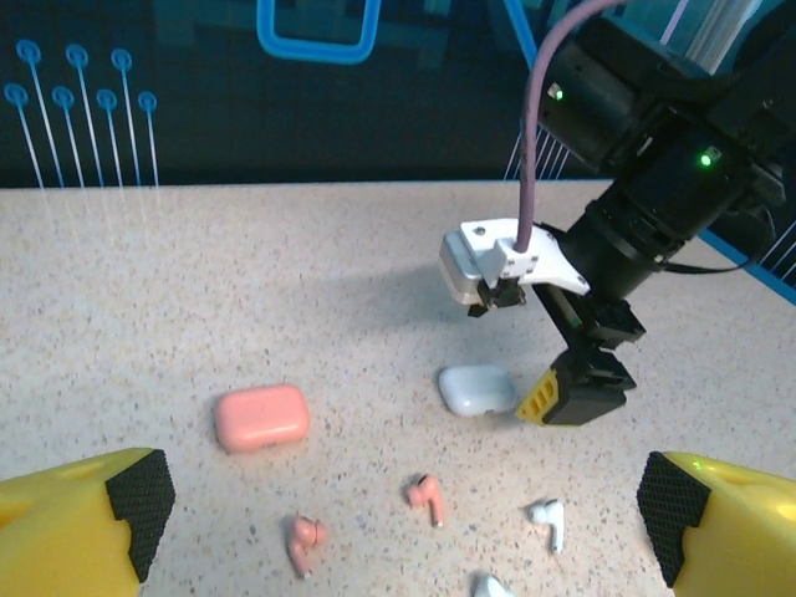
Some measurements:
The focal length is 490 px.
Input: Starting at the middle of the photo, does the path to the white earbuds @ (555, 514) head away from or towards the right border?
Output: Towards
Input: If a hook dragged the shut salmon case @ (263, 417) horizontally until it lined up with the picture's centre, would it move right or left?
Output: Right
